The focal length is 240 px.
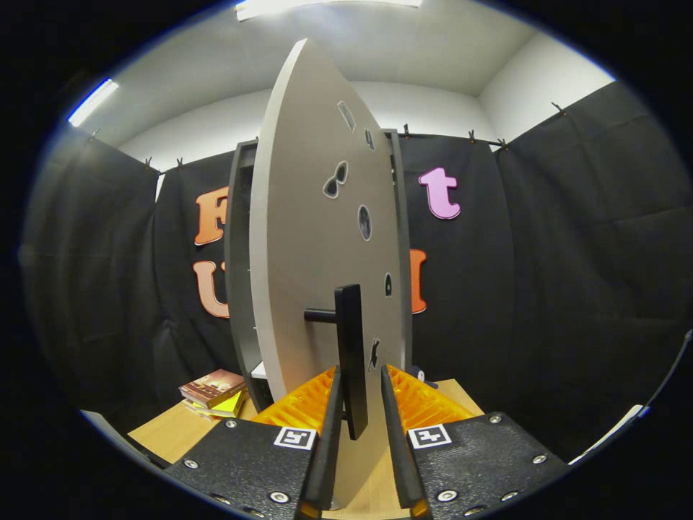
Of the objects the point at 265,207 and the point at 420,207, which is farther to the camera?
the point at 420,207

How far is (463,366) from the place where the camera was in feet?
2.98

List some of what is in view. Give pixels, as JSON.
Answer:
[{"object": "shoe cabinet door", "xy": [310, 253]}, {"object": "bench", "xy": [167, 434]}]

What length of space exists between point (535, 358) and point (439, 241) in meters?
0.80

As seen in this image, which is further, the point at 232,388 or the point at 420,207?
the point at 420,207

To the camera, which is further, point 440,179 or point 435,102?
point 435,102

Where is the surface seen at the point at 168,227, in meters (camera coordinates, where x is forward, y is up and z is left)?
(0.996, 0.213, 0.961)

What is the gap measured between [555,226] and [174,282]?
5.976 ft

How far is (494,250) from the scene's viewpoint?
940 mm

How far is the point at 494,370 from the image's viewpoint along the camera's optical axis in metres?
0.88

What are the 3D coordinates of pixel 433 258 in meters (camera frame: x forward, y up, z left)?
(0.975, 0.011, -0.375)

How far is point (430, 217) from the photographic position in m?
0.99

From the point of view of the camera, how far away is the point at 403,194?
0.45 m

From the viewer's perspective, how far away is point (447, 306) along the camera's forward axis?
0.95 m

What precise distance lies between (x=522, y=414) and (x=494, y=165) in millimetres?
1520

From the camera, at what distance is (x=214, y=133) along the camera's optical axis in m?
1.42

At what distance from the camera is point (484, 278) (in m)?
0.94

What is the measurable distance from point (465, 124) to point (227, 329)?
2295 mm
